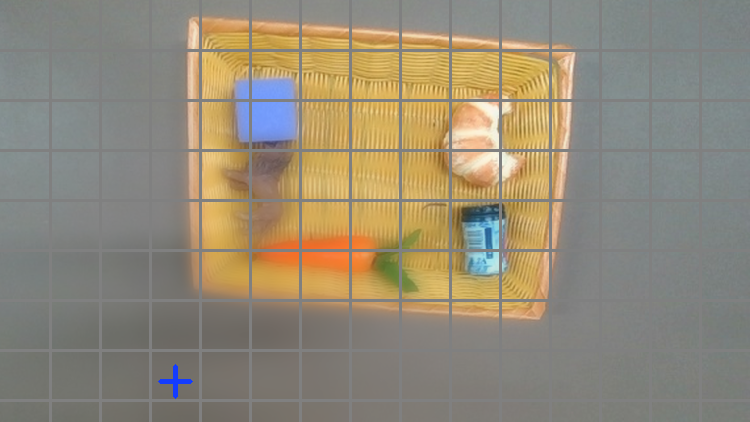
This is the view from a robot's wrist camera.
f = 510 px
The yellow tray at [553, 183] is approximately 0.40 m in width.
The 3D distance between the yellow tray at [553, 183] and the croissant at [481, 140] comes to 0.09 m.
